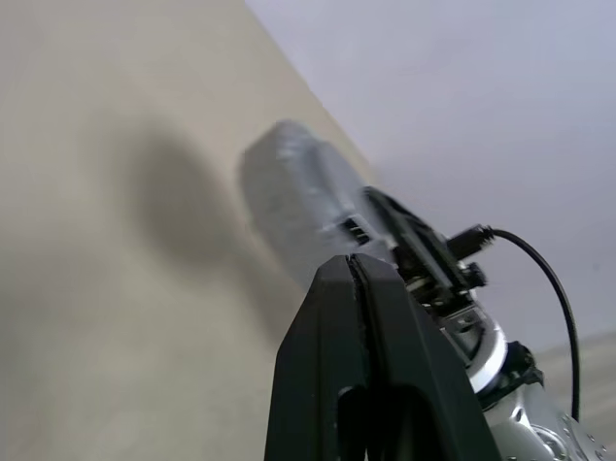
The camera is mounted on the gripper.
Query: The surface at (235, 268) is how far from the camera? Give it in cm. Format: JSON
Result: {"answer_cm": 26.8}
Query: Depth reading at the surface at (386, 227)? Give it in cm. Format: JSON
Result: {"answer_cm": 18.7}
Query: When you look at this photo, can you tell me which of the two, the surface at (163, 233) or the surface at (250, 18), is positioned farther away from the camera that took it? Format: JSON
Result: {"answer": "surface at (250, 18)"}
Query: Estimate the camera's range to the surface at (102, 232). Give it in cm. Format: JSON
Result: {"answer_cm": 18.5}
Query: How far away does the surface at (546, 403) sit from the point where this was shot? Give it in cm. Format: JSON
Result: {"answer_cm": 22.0}
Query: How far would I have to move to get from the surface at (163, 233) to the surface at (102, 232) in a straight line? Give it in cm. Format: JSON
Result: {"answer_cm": 3.9}
